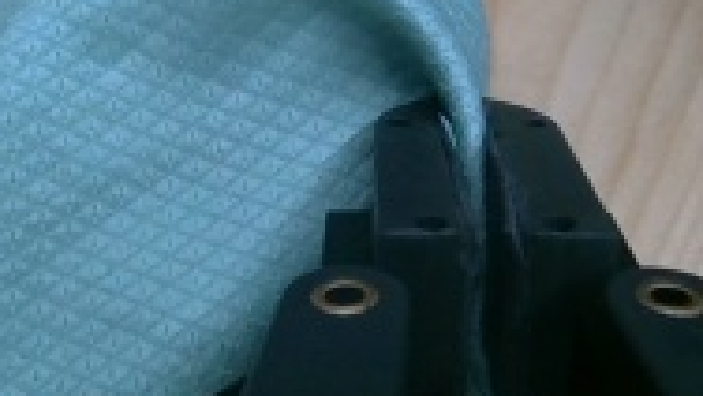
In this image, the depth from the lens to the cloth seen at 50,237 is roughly 11.2cm.
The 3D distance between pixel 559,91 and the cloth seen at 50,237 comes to 10.5cm.
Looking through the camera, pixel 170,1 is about 11.3cm away.
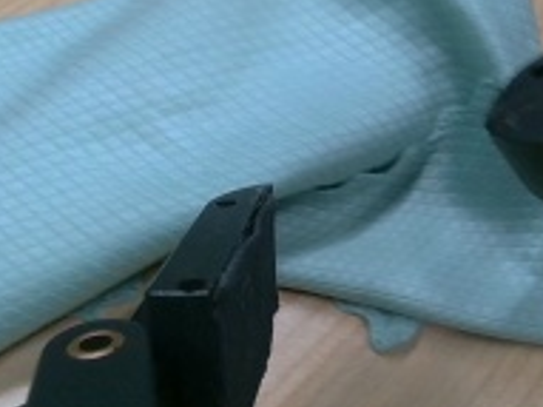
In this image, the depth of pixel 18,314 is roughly 13.0cm.
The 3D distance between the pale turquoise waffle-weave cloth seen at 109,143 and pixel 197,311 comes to 7.4cm.
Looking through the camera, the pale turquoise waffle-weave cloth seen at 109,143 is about 13.5cm away.
